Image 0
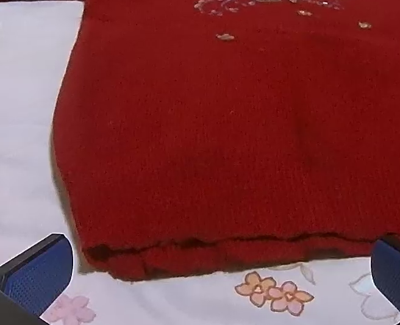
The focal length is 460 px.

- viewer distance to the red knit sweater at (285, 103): 36.7 cm.
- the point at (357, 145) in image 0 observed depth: 33.7 cm.
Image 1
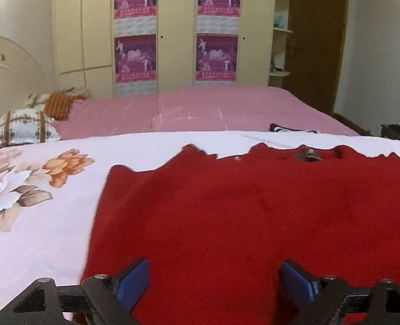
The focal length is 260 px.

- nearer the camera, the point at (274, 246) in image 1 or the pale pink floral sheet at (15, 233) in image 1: The point at (274, 246) in image 1.
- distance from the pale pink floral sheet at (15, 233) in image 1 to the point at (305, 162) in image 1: 32.3 cm.
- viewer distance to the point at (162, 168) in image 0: 30.8 cm.
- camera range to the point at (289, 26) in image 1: 269.9 cm.
